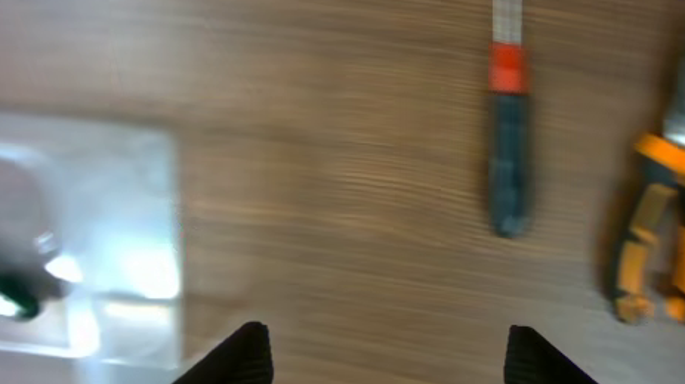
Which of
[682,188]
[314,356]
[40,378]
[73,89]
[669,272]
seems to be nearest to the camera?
[682,188]

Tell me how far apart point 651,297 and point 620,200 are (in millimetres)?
64

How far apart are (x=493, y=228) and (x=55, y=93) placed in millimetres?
258

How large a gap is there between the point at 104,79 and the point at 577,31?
0.834 feet

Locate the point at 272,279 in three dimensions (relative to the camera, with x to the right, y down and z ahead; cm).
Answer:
(-4.1, 5.3, 29.7)

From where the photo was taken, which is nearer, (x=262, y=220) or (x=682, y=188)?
(x=682, y=188)

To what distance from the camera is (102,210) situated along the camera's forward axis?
11.86 inches

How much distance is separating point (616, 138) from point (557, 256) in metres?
0.07

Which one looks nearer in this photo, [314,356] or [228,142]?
[228,142]

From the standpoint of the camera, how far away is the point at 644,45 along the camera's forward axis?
0.22 metres

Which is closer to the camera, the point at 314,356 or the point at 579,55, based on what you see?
the point at 579,55

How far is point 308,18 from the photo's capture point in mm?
247

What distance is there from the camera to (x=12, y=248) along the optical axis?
32.0cm

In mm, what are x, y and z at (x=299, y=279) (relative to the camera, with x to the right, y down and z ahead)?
(-25, 52, 294)

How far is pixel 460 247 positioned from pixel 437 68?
0.10 meters

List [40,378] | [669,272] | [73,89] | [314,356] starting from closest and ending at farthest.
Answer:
[669,272] → [73,89] → [314,356] → [40,378]

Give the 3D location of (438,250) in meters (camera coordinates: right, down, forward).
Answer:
(0.056, 0.033, 0.273)

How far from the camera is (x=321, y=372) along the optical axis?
0.31 m

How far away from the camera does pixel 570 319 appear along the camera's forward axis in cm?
27.3

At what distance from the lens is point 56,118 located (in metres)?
0.29

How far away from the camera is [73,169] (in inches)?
11.64

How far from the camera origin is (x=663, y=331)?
26.5 centimetres

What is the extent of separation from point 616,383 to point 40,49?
38.6 cm
